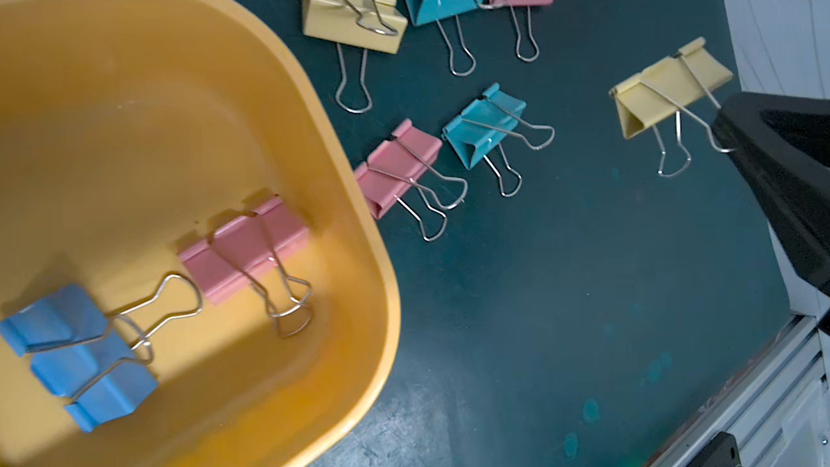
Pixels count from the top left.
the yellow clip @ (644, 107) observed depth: 19.5 cm.
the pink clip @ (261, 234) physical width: 2.7 cm.
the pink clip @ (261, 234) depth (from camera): 19.2 cm.
